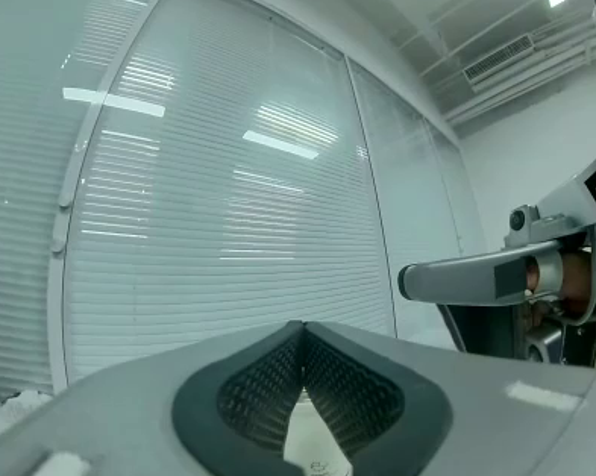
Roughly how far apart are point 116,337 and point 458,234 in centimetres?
209.4

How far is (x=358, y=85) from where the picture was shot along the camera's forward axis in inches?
46.97

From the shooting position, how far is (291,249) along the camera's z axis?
2.306 feet

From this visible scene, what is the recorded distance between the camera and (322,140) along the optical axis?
0.884m

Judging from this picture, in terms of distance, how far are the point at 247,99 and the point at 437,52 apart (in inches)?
103.18

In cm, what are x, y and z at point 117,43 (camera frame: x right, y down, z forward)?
(-55.5, -57.6, 43.7)

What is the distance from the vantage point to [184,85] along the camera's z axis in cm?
57.4

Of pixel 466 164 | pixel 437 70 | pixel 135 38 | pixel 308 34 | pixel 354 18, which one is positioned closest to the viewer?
pixel 135 38

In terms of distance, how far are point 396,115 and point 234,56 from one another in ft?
3.947

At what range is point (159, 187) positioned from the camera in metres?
0.507

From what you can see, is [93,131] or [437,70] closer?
[93,131]

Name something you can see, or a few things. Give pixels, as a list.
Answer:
- bottle (316, 457)

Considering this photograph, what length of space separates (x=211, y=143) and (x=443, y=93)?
3219 mm

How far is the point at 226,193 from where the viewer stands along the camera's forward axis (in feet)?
2.008

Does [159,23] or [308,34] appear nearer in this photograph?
[159,23]

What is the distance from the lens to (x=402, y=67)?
1824 mm

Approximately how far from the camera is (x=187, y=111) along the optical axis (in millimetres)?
572

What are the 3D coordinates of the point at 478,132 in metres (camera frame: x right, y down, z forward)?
(2.377, -1.330, 2.338)
